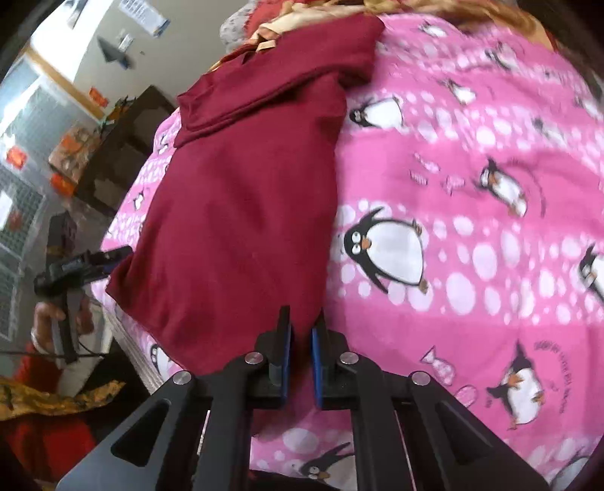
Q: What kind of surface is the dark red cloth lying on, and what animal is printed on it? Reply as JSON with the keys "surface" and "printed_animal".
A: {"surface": "bed-like surface with a pink printed cover", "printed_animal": "penguin"}
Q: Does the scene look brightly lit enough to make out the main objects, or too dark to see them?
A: Bright enough to see
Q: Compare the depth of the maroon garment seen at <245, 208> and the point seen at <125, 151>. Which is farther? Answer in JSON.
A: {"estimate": "point seen at <125, 151>"}
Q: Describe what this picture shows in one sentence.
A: A black two-jaw gripper reaches toward a maroon piece of fabric laid on a pink penguin-print cover, while a person's hand holds another black gripper device at the left.
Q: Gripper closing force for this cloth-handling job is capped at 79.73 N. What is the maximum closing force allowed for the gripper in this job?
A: The gripper's closing force is capped at 79.73 N.
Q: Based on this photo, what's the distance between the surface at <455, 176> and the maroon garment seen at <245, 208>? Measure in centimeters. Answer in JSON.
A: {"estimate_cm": 16.3}
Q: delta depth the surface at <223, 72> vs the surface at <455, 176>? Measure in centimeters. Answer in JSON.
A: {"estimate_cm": 20.2}
